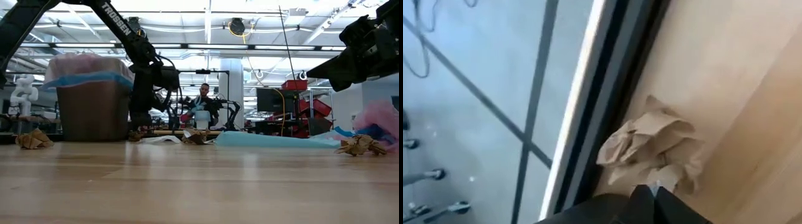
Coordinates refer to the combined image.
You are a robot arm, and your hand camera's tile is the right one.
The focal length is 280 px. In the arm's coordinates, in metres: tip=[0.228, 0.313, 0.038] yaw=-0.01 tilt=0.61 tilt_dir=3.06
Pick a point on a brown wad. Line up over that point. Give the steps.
Brown wad: at (649, 149)
Spot straight below the gripper: (687, 177)
Error right in the image ≈ -0.015 m
Error up in the image ≈ 0.013 m
Image right, in the arm's axes = (cos(yaw), sin(yaw)) = (cos(-0.01), sin(-0.01)) = (1.000, -0.010)
Image up, in the arm's axes = (-sin(yaw), cos(yaw)) = (0.010, 1.000)
Move = error right × image right + error up × image up = -0.015 × (1.000, -0.010) + 0.013 × (0.010, 1.000) = (-0.015, 0.013) m
New position = tip + move = (0.228, 0.313) + (-0.015, 0.013) = (0.213, 0.326) m
Distance to move = √((-0.015)² + 0.013²) = 0.01985 m
Already lined up (within 0.02 m)? 0.01985 < 0.02, so yes
